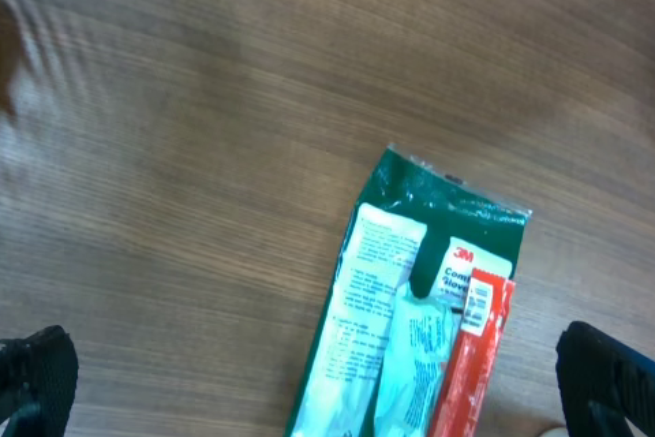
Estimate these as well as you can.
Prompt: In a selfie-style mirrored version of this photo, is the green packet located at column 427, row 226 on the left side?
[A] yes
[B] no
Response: A

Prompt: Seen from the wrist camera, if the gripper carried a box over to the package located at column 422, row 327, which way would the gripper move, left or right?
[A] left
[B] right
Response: B

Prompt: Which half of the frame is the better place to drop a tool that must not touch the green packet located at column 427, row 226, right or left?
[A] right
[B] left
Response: B

